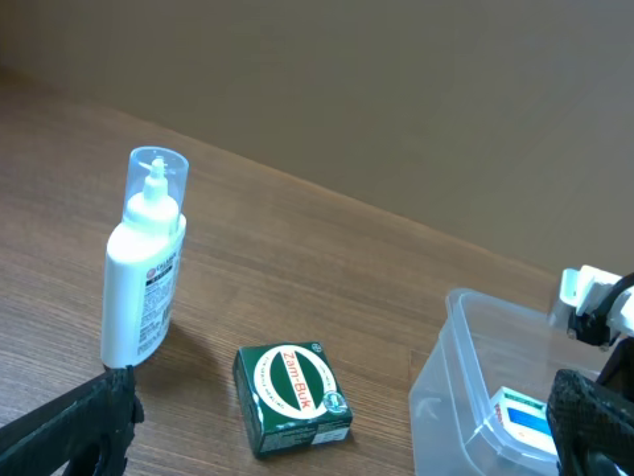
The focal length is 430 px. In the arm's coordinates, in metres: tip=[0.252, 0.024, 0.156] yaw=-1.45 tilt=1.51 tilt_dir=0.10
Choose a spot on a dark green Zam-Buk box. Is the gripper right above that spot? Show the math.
Dark green Zam-Buk box: at (296, 411)
Going straight down, the gripper lands: below the picture
Gap right in the picture ≈ 0.021 m
Gap up in the picture ≈ 0.107 m
Picture right, in the arm's axes = (cos(yaw), sin(yaw)) = (cos(-1.45), sin(-1.45)) = (0.121, -0.993)
Picture up, in the arm's axes = (-sin(yaw), cos(yaw)) = (0.993, 0.121)
Move = gap right × picture right + gap up × picture up = 0.021 × (0.121, -0.993) + 0.107 × (0.993, 0.121) = (0.109, -0.008) m
Goal = tip + move = (0.252, 0.024) + (0.109, -0.008) = (0.361, 0.016) m
Distance to move = √(0.109² + (-0.008)²) = 0.109 m
Lined up (within 0.02 m)? 0.109 ≥ 0.02, so no
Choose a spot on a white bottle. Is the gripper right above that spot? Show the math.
White bottle: at (147, 238)
Going straight down, the gripper lands: below the picture
Gap right in the picture ≈ -0.088 m
Gap up in the picture ≈ 0.134 m
Picture right, in the arm's axes = (cos(yaw), sin(yaw)) = (cos(-1.45), sin(-1.45)) = (0.121, -0.993)
Picture up, in the arm's axes = (-sin(yaw), cos(yaw)) = (0.993, 0.121)
Move = gap right × picture right + gap up × picture up = -0.088 × (0.121, -0.993) + 0.134 × (0.993, 0.121) = (0.122, 0.104) m
Goal = tip + move = (0.252, 0.024) + (0.122, 0.104) = (0.374, 0.128) m
Distance to move = √(0.122² + 0.104²) = 0.160 m
Lined up (within 0.02 m)? 0.160 ≥ 0.02, so no
